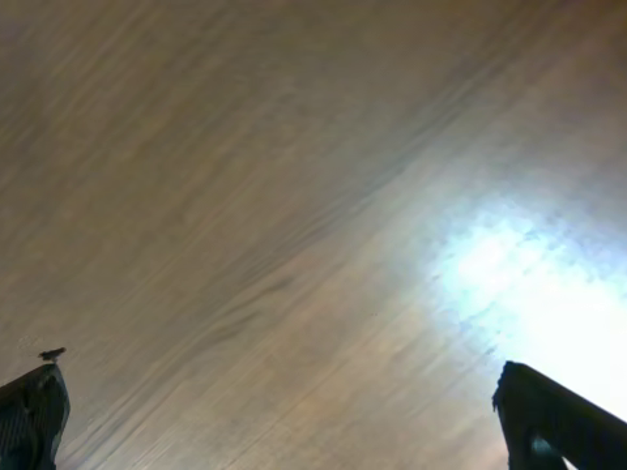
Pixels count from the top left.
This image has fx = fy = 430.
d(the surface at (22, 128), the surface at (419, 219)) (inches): 10.4
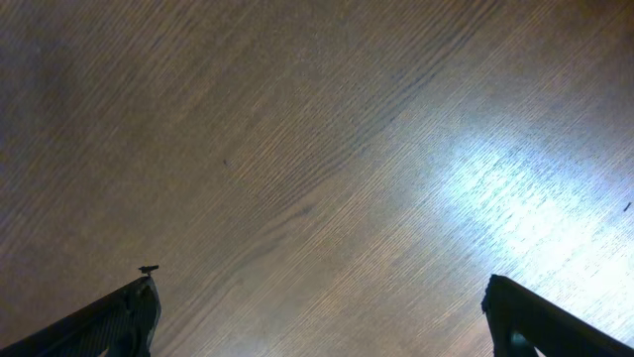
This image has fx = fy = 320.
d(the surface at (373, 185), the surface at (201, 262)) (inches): 6.8
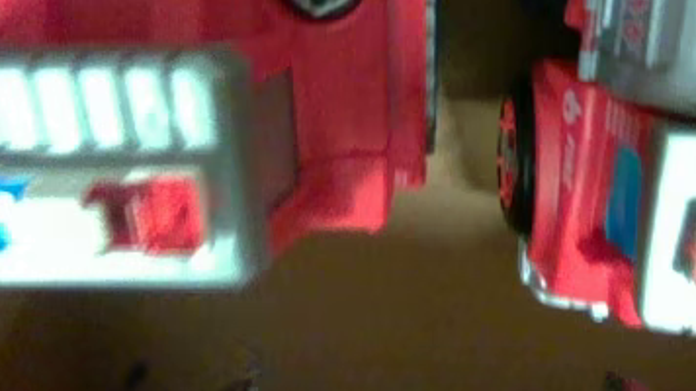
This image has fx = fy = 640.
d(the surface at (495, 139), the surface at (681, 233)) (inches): 2.8
